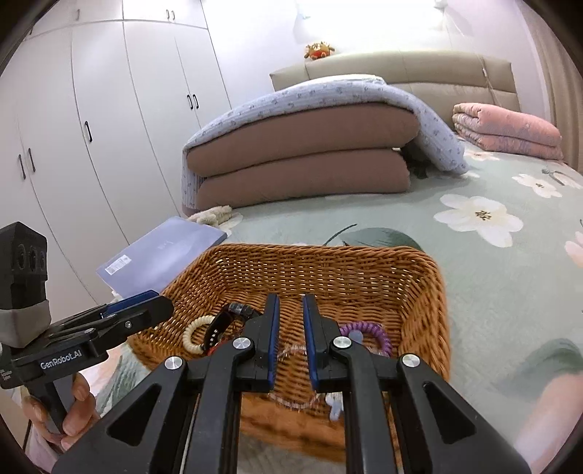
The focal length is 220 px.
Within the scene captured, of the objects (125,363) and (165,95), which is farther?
(165,95)

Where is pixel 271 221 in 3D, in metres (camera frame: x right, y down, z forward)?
(-0.042, -0.047, 0.491)

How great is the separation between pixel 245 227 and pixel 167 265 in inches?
7.66

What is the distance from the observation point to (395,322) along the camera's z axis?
193 millimetres

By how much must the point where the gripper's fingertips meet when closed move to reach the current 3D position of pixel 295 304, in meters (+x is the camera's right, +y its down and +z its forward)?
(0.005, 0.034, 0.122)

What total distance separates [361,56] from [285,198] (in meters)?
1.305

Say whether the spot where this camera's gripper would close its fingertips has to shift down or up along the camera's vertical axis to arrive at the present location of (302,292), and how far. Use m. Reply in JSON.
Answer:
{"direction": "down", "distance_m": 0.021}

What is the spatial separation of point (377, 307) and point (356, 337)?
6.1 centimetres

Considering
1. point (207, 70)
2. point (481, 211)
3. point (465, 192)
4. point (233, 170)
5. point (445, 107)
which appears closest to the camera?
point (481, 211)

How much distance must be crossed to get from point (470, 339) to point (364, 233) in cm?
24.3

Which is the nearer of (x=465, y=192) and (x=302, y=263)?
(x=302, y=263)

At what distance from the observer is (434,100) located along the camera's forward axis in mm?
996

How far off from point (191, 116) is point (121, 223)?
920 millimetres

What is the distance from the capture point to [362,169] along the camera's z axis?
46.8 centimetres

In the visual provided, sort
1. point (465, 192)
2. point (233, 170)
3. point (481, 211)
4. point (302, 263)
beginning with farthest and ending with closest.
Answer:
point (233, 170)
point (465, 192)
point (481, 211)
point (302, 263)

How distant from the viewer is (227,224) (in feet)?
1.788

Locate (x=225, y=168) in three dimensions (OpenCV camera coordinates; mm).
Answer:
(-178, -206, 575)

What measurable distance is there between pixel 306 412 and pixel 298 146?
0.505 metres

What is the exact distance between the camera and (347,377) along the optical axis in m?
0.066

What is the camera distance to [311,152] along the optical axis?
50.1 cm

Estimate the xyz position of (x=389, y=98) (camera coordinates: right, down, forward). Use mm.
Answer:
(219, -320, 386)

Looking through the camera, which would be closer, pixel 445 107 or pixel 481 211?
pixel 481 211

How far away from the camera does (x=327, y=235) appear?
0.385 m

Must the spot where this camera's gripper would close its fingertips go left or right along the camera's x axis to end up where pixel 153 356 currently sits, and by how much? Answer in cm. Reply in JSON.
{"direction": "left", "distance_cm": 12.6}

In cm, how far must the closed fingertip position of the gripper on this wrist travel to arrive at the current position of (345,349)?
5.7

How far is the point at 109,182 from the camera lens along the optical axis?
848mm

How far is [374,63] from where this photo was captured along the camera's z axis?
40.58 inches
